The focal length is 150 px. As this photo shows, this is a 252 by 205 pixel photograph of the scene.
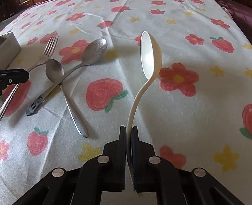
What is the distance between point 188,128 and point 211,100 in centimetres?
5.2

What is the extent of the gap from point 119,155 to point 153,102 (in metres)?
0.090

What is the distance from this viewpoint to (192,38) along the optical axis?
0.226 metres

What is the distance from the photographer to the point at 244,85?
6.34 inches

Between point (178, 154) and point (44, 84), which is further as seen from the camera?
point (44, 84)

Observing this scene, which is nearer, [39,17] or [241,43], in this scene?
[241,43]

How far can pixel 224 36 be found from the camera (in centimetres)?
23.0

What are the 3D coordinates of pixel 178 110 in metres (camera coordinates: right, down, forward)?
(0.059, 0.009, 0.154)

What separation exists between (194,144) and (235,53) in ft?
0.649

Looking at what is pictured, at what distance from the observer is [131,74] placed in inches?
7.45

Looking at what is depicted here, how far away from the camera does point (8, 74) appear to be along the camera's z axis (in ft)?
0.484

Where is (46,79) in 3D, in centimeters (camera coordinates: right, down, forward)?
(-12.7, -3.6, 20.4)

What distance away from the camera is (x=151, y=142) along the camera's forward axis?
138 millimetres

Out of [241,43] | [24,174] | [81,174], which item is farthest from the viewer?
[241,43]

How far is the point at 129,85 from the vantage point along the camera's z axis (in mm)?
179

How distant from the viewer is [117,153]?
0.090 metres

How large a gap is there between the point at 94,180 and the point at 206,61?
215 mm

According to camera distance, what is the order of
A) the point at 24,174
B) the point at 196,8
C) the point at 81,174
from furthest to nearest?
the point at 196,8 → the point at 24,174 → the point at 81,174

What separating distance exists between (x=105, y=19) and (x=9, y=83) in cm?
25.1

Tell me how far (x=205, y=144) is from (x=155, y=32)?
0.211m

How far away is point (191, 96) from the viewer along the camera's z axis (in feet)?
0.530

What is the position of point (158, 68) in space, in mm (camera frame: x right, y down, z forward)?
(32, -33, 139)
